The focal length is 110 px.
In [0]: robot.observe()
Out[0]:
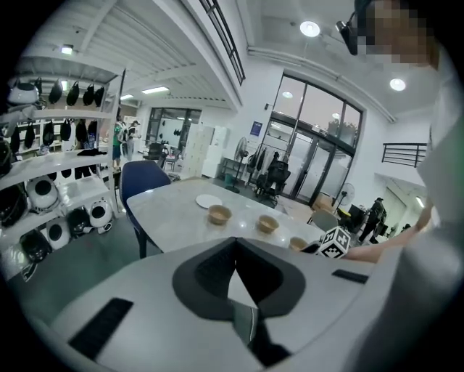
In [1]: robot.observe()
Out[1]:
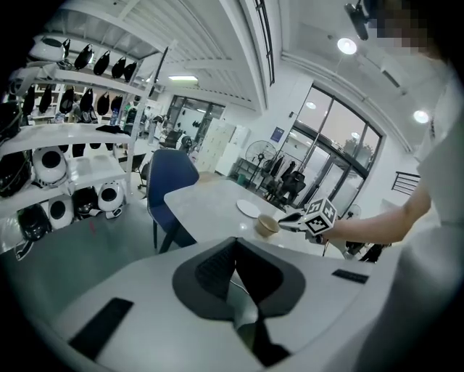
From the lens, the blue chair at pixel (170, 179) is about 0.68 m away.
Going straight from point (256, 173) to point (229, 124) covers 1.84 m.
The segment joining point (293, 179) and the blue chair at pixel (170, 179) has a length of 2.50 m.
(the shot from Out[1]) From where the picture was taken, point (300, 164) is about 3.29 m away.
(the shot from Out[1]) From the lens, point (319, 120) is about 2.87 m away.
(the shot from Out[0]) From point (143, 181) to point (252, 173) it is 3.23 m.
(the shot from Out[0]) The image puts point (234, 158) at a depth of 3.54 m.
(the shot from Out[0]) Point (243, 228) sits 0.52 m from the camera.
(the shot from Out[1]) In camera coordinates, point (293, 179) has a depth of 2.38 m.
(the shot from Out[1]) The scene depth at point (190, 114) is 4.26 m.
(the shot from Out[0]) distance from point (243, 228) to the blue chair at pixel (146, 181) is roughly 0.80 m
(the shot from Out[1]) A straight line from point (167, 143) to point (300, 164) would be 4.37 m long.
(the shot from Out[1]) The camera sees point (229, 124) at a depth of 3.22 m.
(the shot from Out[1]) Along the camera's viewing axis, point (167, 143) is 3.07 m out.
